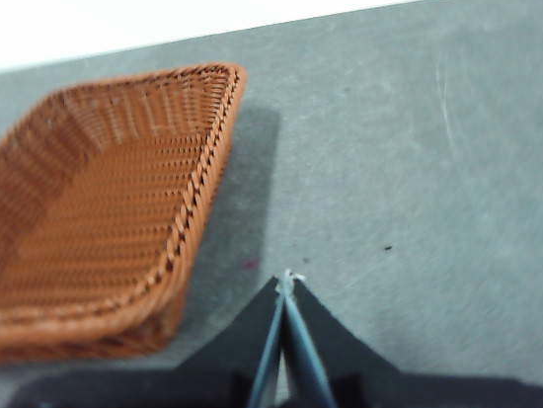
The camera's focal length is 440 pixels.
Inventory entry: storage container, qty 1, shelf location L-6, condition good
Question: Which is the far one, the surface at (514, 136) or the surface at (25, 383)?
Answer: surface at (514, 136)

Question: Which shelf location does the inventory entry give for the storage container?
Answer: L-6

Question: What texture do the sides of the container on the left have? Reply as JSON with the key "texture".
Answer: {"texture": "woven"}

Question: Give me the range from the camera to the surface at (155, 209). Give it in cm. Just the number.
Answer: 34.0

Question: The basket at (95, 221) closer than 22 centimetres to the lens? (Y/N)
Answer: N

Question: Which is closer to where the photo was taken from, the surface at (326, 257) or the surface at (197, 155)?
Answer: surface at (326, 257)

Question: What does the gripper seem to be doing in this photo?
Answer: Hovering over a tabletop beside an empty container

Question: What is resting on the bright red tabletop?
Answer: The tabletop is grey, not red; a brown container rests on it

